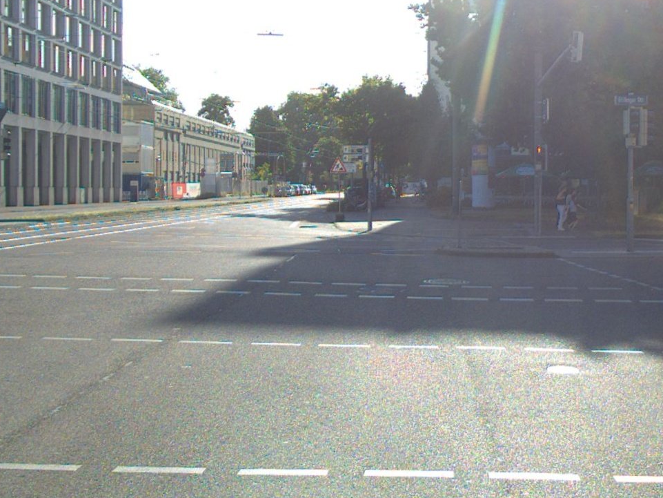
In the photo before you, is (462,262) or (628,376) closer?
(628,376)

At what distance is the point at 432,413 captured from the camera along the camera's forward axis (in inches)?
317

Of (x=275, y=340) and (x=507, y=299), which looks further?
(x=507, y=299)

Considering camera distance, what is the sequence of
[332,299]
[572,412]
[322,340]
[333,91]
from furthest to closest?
[333,91], [332,299], [322,340], [572,412]

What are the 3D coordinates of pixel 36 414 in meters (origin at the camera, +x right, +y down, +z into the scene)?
(-1.99, 1.06, 7.89)

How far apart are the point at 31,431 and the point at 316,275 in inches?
493

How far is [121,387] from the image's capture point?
8.89 metres

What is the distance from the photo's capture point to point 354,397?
28.3 ft

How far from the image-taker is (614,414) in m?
7.97

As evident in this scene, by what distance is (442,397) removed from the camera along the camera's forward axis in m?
8.61

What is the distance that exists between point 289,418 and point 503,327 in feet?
18.3

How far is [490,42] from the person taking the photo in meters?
50.0

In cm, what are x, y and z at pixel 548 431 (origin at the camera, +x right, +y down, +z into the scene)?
(144, 115, 735)

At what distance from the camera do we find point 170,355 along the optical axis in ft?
34.9

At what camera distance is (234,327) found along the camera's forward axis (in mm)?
12786

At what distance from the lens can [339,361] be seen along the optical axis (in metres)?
10.3

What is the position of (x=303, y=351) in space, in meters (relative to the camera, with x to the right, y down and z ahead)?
(-0.27, 0.94, 10.91)

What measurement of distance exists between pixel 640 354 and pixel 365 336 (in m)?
2.92

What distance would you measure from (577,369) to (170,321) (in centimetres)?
506

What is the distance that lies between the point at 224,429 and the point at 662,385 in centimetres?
382

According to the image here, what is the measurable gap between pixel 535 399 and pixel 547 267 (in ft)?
42.5

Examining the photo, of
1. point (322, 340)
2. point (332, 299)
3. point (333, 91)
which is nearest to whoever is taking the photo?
point (322, 340)

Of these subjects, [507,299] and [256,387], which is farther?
[507,299]
